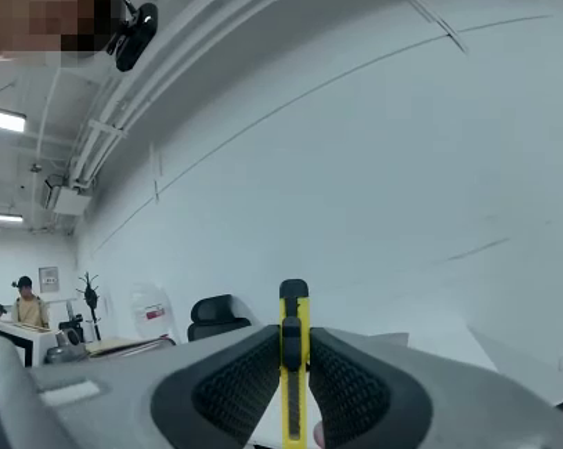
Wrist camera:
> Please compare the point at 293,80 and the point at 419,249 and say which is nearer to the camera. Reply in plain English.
The point at 419,249, by the look of it.
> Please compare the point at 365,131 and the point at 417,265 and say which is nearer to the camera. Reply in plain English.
The point at 417,265, by the look of it.
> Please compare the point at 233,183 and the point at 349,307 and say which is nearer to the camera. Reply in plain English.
The point at 349,307, by the look of it.
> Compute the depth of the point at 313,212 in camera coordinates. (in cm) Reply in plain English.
It's 106.1 cm away.
